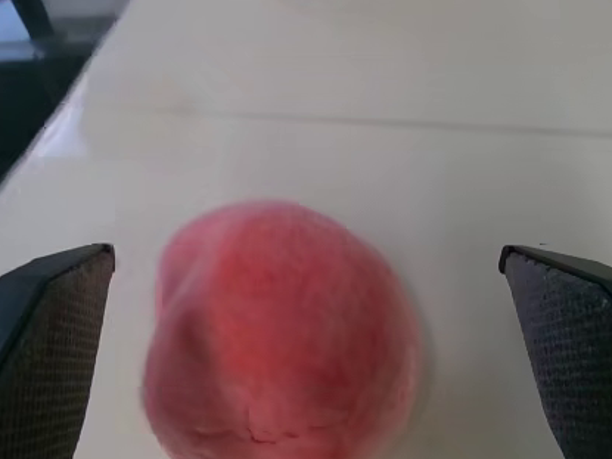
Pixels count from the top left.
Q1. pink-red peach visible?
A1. Yes

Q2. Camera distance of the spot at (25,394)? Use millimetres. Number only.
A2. 66

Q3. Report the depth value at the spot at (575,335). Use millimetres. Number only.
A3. 85

